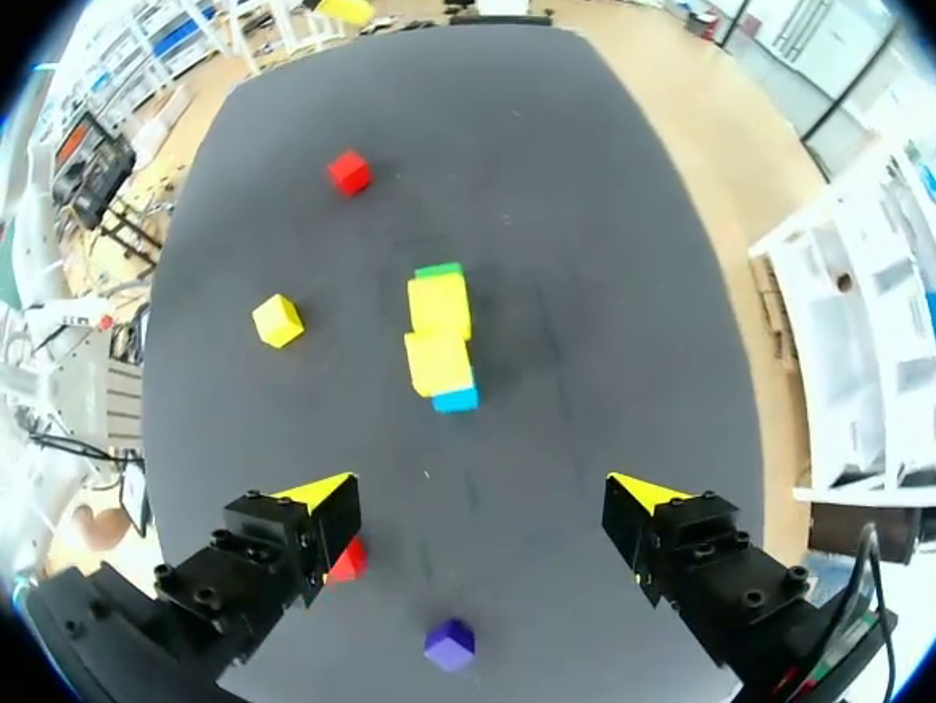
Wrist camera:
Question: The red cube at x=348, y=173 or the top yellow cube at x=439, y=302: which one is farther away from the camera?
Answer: The red cube

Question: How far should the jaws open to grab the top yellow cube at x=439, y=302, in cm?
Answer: 3.1 cm

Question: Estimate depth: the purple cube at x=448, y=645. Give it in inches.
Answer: 7.5 in

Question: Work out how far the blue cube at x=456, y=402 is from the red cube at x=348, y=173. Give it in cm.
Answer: 23.7 cm

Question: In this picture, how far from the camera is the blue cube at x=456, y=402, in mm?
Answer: 240 mm

